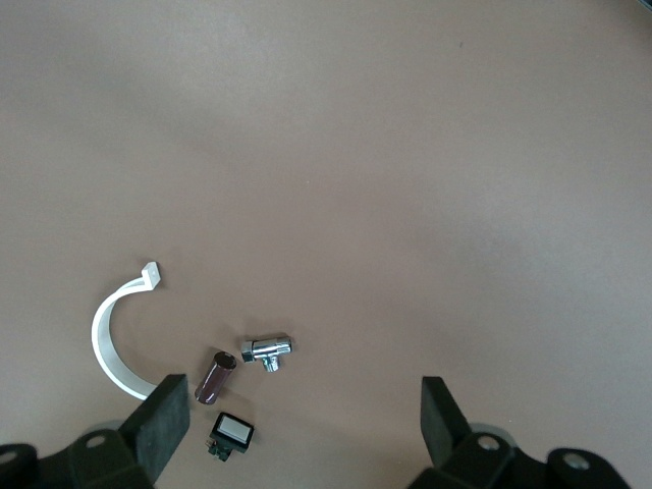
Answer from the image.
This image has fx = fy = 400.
camera proximity the clip at (110, 346) vs the surface at (215, 151): the surface at (215, 151)
the surface at (629, 329) distance to camera: 46 cm
the surface at (590, 158) z-depth: 41 cm
range to the surface at (100, 227): 45 cm
camera range to the surface at (587, 413): 50 cm
the surface at (382, 136) depth (from camera): 41 cm
the surface at (67, 309) depth: 48 cm
